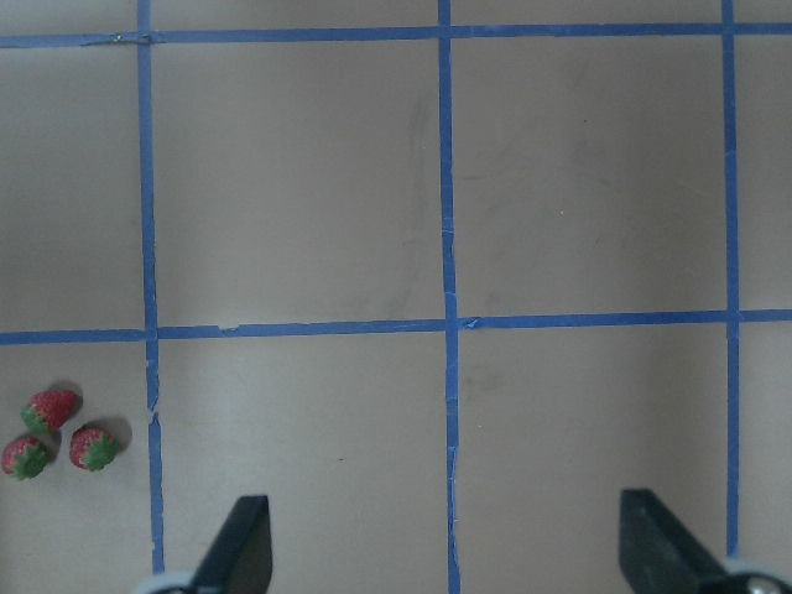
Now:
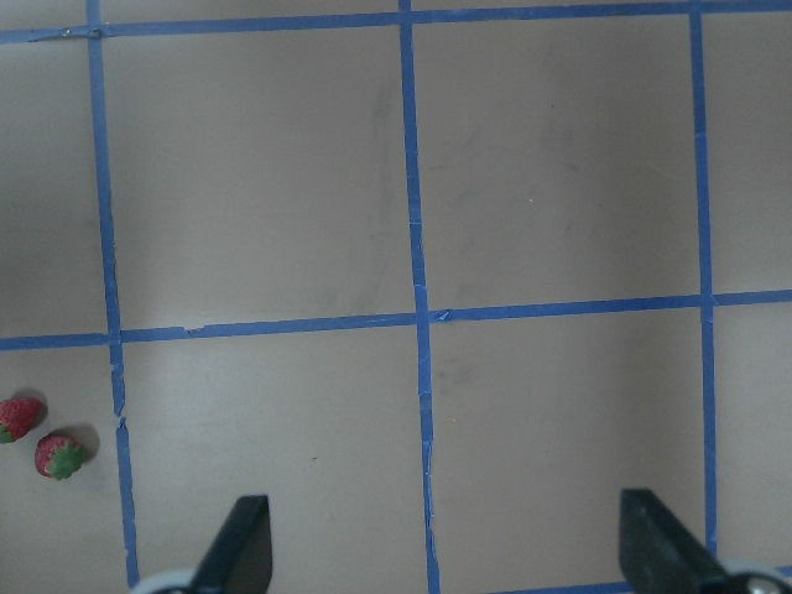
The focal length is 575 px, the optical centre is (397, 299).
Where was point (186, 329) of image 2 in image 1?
[221, 328]
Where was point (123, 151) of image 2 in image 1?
[166, 153]
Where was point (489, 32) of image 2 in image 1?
[525, 48]
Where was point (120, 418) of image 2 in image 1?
[153, 413]
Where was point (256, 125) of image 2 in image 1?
[296, 132]
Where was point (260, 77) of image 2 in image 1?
[302, 85]
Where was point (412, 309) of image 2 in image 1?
[442, 316]
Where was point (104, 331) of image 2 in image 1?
[141, 327]
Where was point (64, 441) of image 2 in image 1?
[99, 433]
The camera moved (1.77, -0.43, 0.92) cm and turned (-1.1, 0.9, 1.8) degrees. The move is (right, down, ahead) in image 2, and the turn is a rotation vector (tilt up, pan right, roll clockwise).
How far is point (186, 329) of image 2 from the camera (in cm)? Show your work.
Same point in image 1: (221, 328)
Lens distortion: small
With the camera's turn undone = (221, 328) rotated by (1.1, -0.9, -1.8) degrees = (212, 323)
Shift in x = 212 - 186 = 26 px
Pixels from centre = 212 - 397 = -185 px
Depth = (focal length · move right - pixels from centre · move ahead) / shift = (575 · 1.77 - (-185) · 0.92) / 26 = (1017.75 - (-170.2)) / 26 = 1187.95 / 26 = 45.7 cm
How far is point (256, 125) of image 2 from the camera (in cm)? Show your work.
Same point in image 1: (296, 132)
Lens distortion: small
With the camera's turn undone = (296, 132) rotated by (1.1, -0.9, -1.8) degrees = (281, 123)
Shift in x = 281 - 256 = 25 px
Pixels from centre = 281 - 397 = -116 px
Depth = (focal length · move right - pixels from centre · move ahead) / shift = (575 · 1.77 - (-116) · 0.92) / 25 = (1017.75 - (-106.72)) / 25 = 1124.47 / 25 = 45.0 cm
